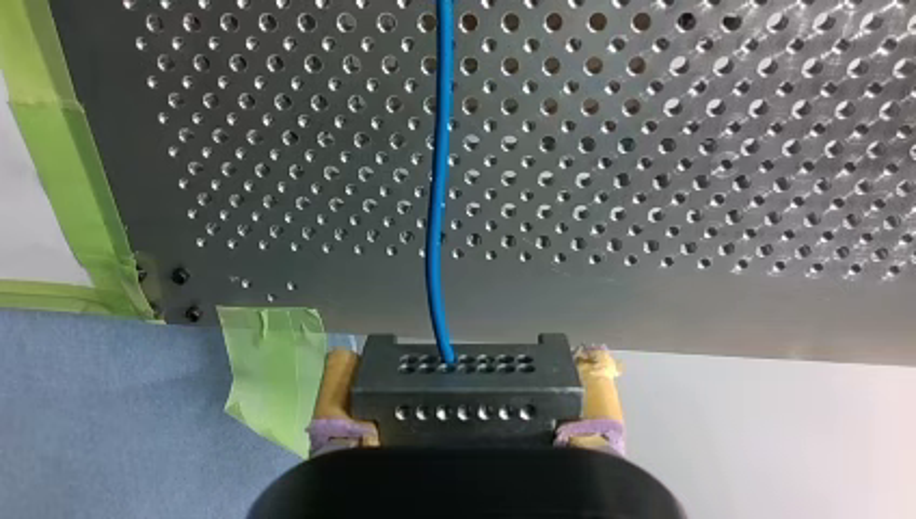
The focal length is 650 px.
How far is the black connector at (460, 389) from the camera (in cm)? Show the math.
Physical size ≈ 4.2 cm
Endpoints: (351, 389), (580, 389)
Size in the image = 580 - 351 = 229 px
Depth = focal length · physical size / size in the image = 650 · 4.2 / 229 = 11.9 cm
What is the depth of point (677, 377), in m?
0.42
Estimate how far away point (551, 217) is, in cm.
36.3
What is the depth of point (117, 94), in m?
0.35
